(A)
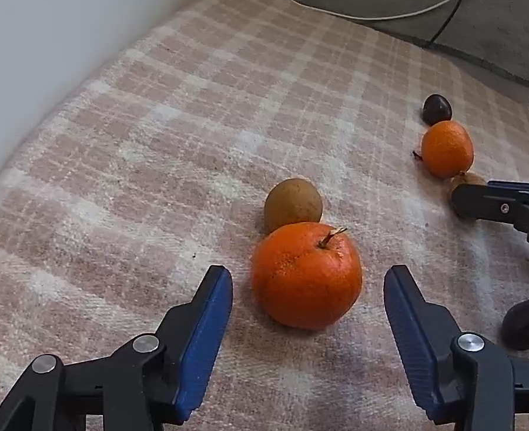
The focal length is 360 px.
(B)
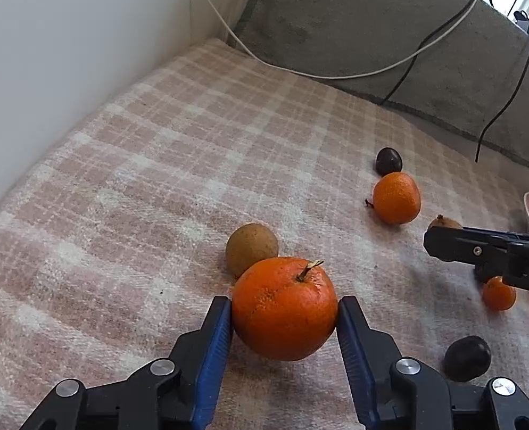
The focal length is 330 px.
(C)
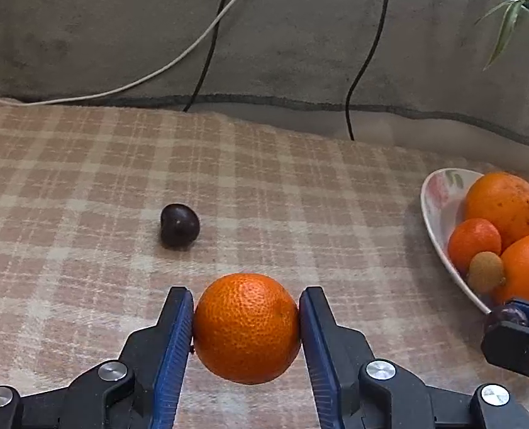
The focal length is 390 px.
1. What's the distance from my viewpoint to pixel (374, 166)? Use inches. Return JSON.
{"estimate_in": 13.5}
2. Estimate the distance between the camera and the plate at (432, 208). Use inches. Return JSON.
{"estimate_in": 10.7}
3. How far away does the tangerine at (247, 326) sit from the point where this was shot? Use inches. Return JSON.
{"estimate_in": 4.3}
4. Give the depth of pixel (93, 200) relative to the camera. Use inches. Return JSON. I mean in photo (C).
{"estimate_in": 9.0}
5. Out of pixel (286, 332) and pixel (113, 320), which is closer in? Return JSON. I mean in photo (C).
{"estimate": "pixel (286, 332)"}
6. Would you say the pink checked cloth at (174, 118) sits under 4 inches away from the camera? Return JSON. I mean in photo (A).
{"estimate": false}
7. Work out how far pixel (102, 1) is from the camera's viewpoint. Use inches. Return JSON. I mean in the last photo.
{"estimate_in": 10.4}
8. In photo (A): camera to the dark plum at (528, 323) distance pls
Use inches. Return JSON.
{"estimate_in": 5.3}
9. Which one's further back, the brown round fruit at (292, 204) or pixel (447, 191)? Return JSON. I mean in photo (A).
{"estimate": "pixel (447, 191)"}
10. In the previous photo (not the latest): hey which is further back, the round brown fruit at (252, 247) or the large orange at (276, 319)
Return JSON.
{"estimate": "round brown fruit"}
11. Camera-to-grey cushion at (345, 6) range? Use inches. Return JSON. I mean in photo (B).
{"estimate_in": 12.6}
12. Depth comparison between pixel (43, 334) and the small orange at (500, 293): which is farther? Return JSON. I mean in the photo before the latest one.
{"estimate": "small orange at (500, 293)"}
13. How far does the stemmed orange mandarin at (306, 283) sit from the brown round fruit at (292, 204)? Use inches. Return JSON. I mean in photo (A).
{"estimate_in": 1.7}
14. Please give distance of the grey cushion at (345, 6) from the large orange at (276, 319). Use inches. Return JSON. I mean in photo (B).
{"estimate_in": 14.4}
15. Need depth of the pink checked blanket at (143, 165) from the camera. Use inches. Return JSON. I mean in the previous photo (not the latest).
{"estimate_in": 7.5}
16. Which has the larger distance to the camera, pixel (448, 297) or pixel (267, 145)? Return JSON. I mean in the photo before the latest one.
{"estimate": "pixel (267, 145)"}
